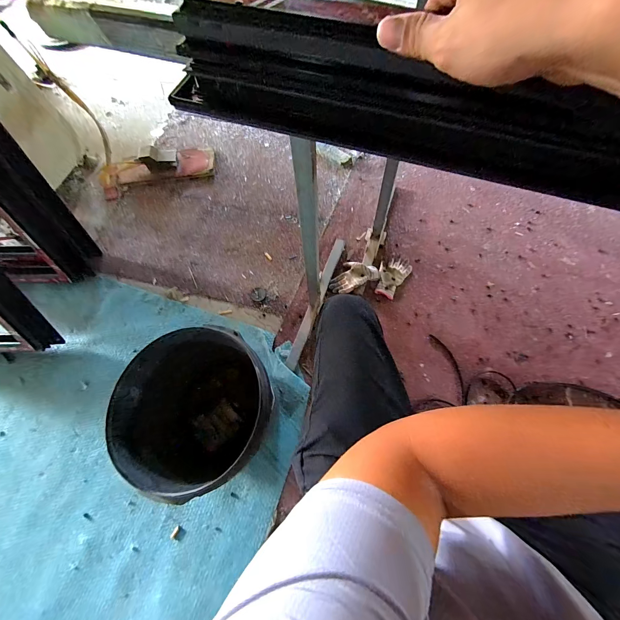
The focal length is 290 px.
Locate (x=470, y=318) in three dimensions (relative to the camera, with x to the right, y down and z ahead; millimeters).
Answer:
(618, 33, 1125)

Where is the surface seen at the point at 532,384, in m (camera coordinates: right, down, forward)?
(0.785, 0.262, 1.034)

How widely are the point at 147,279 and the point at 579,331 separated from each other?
174.0 centimetres

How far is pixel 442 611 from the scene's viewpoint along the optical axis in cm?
21.0

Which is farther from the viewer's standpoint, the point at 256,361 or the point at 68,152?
the point at 68,152

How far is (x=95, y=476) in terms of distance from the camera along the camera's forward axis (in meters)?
1.016

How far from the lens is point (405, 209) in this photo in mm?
1379

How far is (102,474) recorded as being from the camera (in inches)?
40.18

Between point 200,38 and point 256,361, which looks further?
point 256,361

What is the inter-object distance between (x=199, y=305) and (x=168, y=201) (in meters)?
0.612

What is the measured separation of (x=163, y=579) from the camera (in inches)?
35.53

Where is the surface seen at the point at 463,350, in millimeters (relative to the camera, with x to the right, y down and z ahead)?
(567, 150, 1080)

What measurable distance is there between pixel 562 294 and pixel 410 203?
0.725 meters

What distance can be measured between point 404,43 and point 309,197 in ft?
1.239

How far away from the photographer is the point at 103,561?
0.898 meters

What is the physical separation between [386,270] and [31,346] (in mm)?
1371

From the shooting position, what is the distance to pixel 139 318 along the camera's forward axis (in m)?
1.211

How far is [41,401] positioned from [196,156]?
1.269 metres

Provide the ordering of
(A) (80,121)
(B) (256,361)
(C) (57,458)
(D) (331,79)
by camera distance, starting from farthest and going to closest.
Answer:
(A) (80,121)
(C) (57,458)
(B) (256,361)
(D) (331,79)

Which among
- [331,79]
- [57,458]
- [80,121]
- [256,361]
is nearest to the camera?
[331,79]

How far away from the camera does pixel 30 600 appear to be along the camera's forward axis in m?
0.883

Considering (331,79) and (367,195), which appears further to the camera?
(367,195)

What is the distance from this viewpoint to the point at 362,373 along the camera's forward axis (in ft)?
1.654
